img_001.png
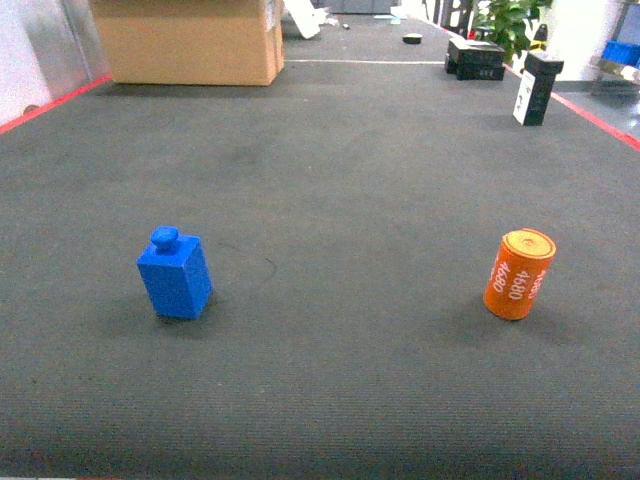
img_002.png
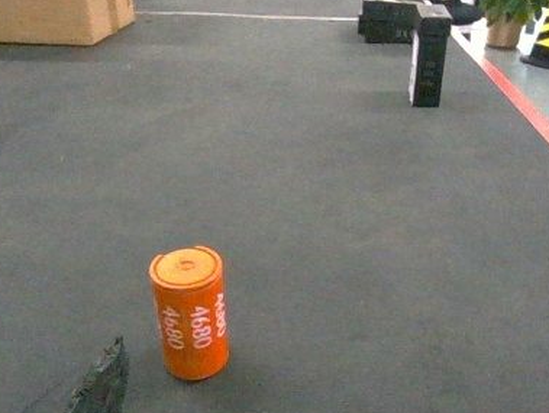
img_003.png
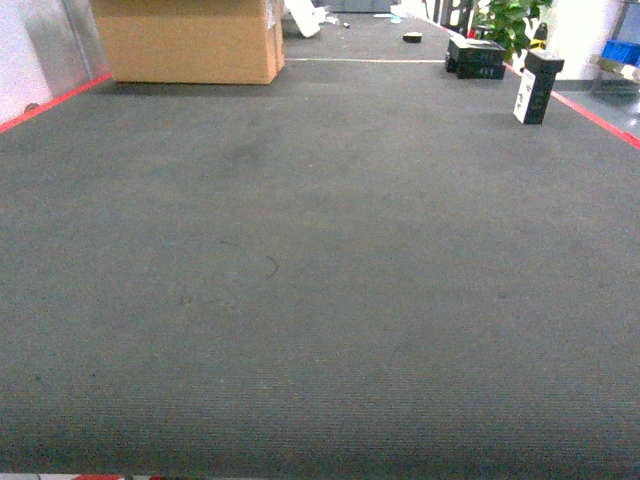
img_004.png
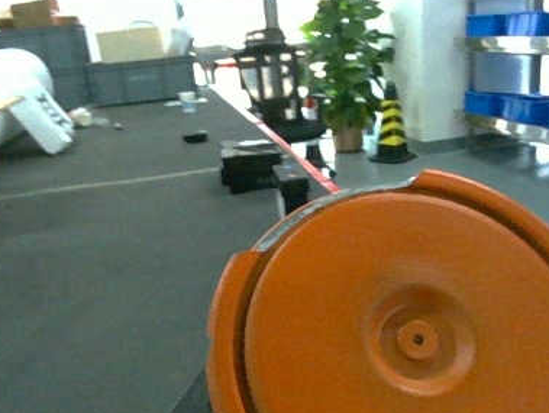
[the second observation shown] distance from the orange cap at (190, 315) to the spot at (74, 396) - 275 mm
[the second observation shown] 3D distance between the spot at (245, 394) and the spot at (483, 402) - 155 mm
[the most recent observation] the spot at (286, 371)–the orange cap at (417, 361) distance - 15 mm
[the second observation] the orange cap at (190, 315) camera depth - 355 mm
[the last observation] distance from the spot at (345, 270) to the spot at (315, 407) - 16 mm
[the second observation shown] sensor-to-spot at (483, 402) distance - 368 mm
